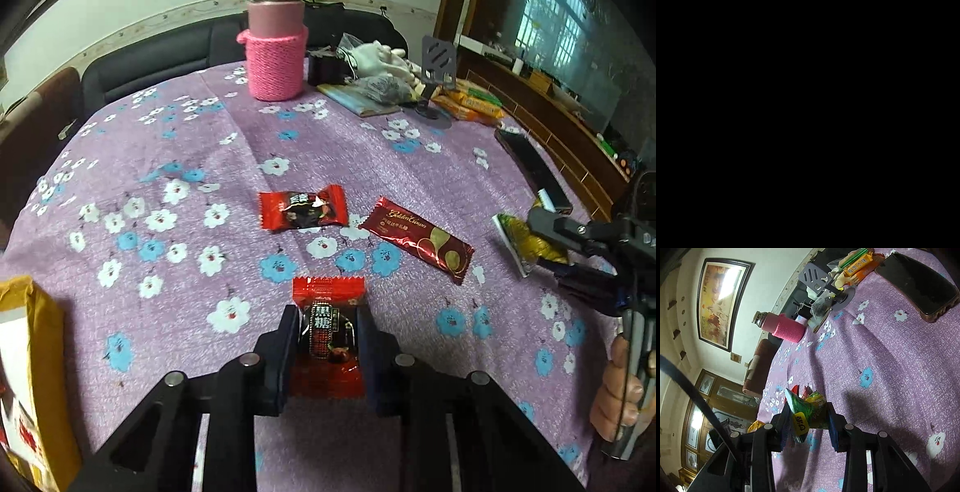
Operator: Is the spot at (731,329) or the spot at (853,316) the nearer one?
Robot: The spot at (853,316)
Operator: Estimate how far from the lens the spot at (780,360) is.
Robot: 22in
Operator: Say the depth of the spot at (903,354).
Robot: 3in
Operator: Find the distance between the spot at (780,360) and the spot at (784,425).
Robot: 20in
